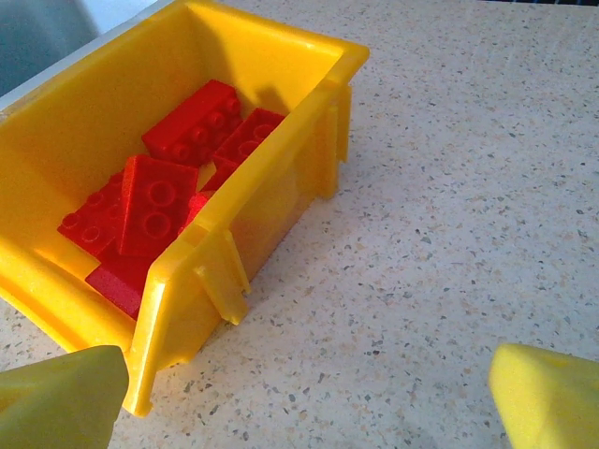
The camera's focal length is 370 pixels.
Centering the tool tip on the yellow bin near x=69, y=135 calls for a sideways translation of 114 millimeters to the left.
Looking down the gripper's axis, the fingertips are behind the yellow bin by 109 millimeters.
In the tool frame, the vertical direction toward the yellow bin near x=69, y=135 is up.
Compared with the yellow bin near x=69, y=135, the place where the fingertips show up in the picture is lower.
